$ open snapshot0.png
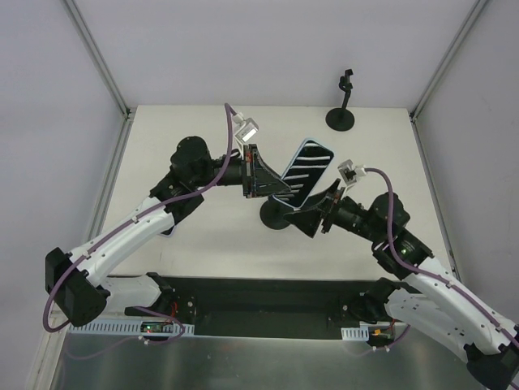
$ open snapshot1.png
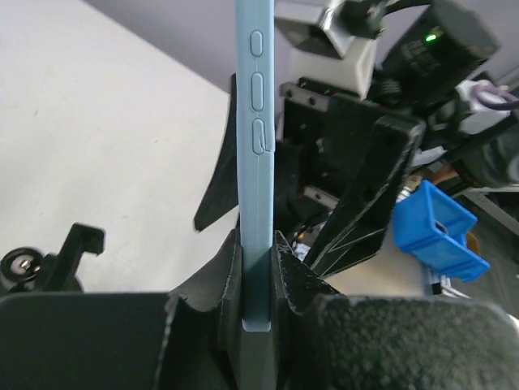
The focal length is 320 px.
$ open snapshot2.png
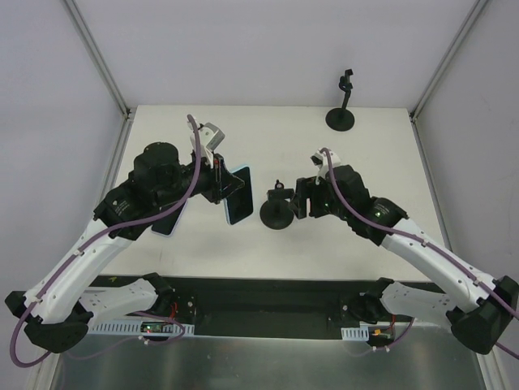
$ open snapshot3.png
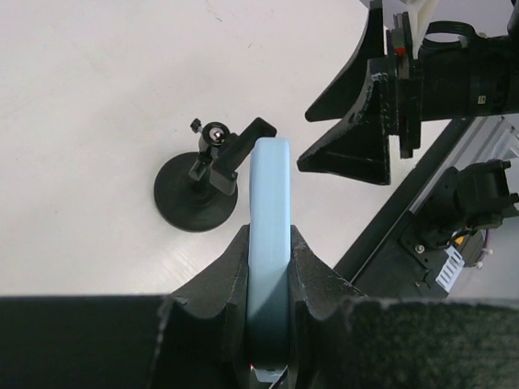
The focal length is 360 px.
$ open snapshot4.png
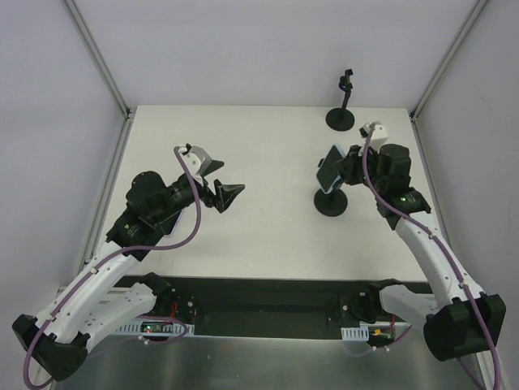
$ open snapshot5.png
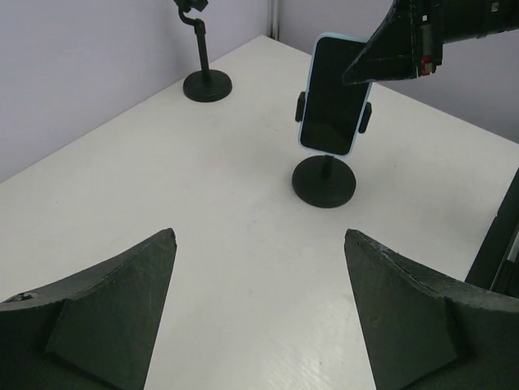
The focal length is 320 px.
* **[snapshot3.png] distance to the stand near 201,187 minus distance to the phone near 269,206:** 14 inches
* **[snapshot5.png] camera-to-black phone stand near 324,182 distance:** 22 inches
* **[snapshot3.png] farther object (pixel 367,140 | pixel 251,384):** pixel 251,384
